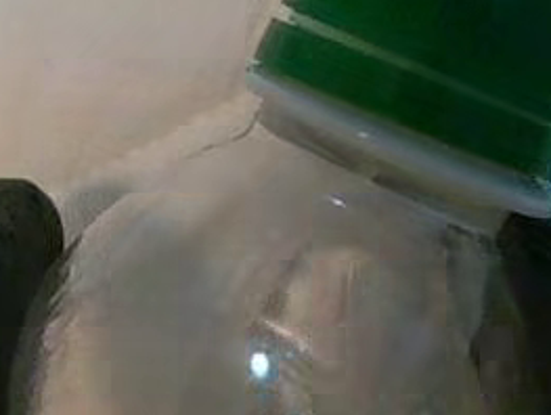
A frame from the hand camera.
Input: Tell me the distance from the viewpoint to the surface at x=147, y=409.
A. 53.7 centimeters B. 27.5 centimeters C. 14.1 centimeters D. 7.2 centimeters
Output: D
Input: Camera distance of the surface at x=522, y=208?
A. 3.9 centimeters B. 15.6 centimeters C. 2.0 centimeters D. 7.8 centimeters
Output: D
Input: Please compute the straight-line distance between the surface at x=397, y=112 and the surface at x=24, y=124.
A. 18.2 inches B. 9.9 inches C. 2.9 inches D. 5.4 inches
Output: C
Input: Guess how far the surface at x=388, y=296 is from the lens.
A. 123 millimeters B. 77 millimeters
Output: B
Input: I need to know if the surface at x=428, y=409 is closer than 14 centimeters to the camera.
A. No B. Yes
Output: B
